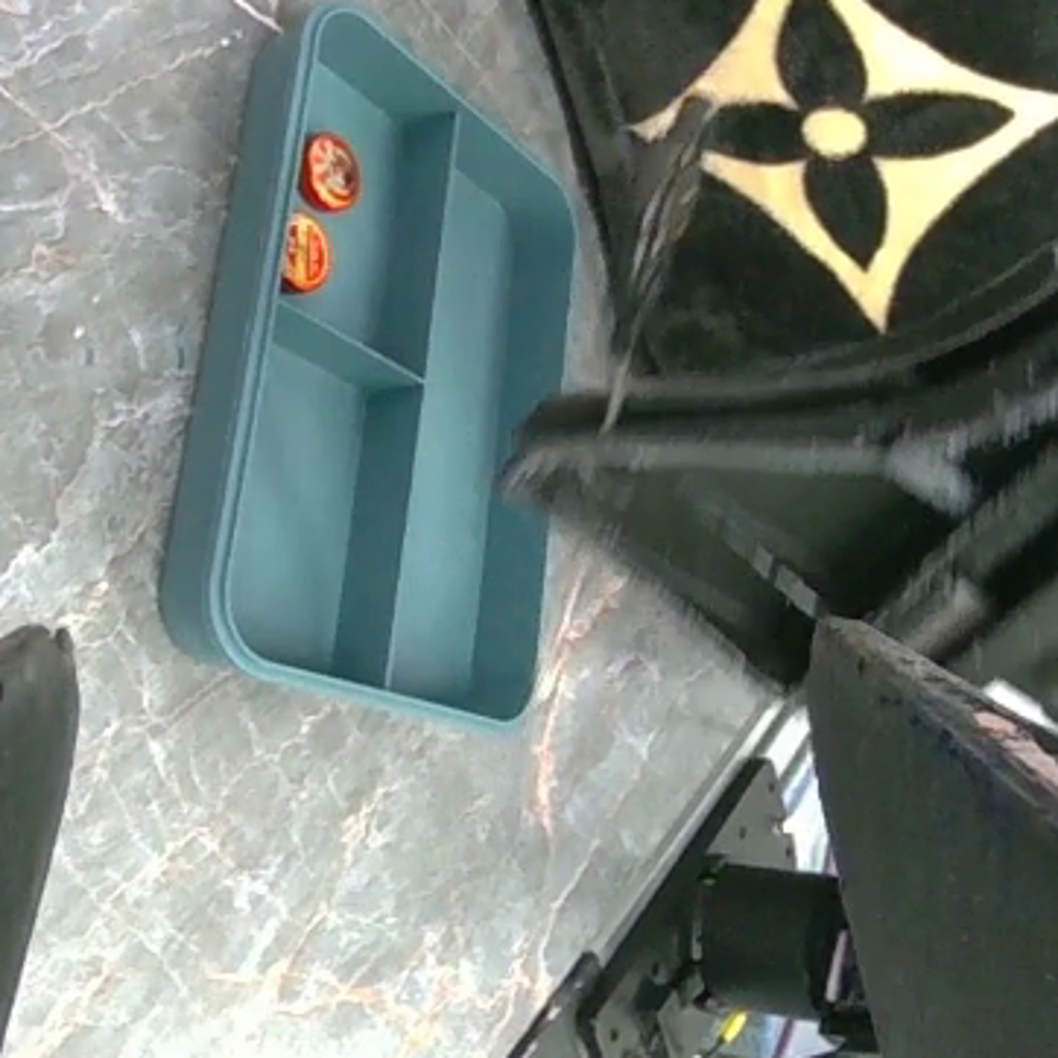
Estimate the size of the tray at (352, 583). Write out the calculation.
True span ≈ 21.2 cm
Edge pixels: (336, 690), (445, 86)
Span in pixels = √((445 - 336)² + (690 - 86)²) = 614 px
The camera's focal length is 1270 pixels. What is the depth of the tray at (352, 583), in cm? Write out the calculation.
Depth = focal length × true span / span in pixels = 1270 × 21.2 / 614 = 43.9 cm
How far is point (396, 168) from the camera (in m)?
0.451
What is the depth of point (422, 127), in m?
0.450
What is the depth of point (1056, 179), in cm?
47.5
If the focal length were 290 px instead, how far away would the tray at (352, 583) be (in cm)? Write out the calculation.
Depth = focal length × true span / span in pixels = 290 × 21.2 / 614 = 10.0 cm
